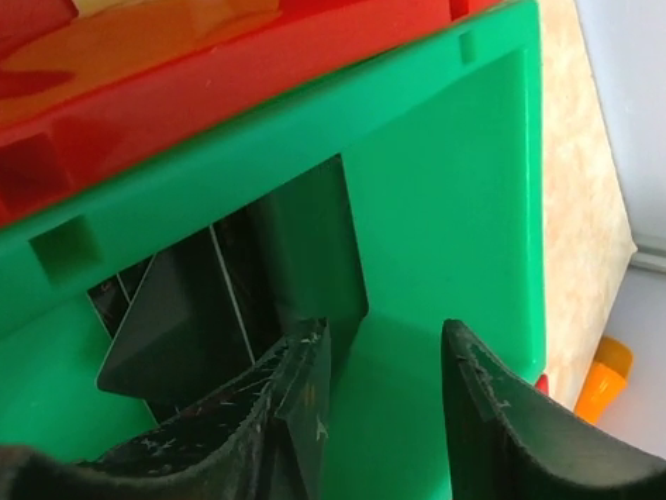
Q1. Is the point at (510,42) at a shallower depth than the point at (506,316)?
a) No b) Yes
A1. b

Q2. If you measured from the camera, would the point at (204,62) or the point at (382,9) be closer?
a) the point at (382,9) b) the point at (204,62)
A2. b

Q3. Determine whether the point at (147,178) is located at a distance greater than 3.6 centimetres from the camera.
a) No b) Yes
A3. b

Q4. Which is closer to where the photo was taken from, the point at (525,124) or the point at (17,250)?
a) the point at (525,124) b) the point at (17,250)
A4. b

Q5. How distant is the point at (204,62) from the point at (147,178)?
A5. 1.7 centimetres

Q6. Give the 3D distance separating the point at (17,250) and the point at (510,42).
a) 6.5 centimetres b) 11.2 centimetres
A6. b

